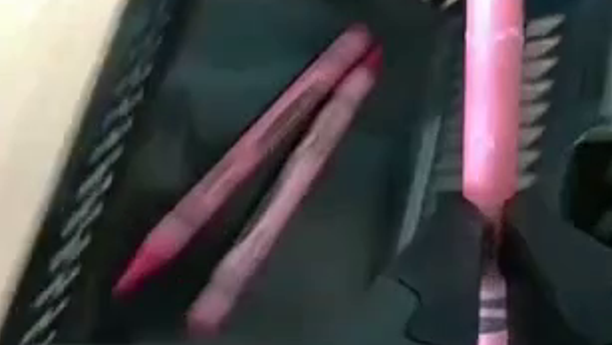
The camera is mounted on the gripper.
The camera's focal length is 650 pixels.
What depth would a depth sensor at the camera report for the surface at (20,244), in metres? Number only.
0.168
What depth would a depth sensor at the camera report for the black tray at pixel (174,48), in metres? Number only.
0.178
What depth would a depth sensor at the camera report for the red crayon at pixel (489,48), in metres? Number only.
0.092
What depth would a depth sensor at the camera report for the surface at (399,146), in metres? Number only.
0.203
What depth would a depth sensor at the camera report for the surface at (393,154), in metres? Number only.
0.202
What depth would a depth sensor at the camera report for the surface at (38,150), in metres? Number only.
0.170
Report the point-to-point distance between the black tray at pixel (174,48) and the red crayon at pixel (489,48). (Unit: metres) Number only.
0.106
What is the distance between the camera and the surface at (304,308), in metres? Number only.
0.190
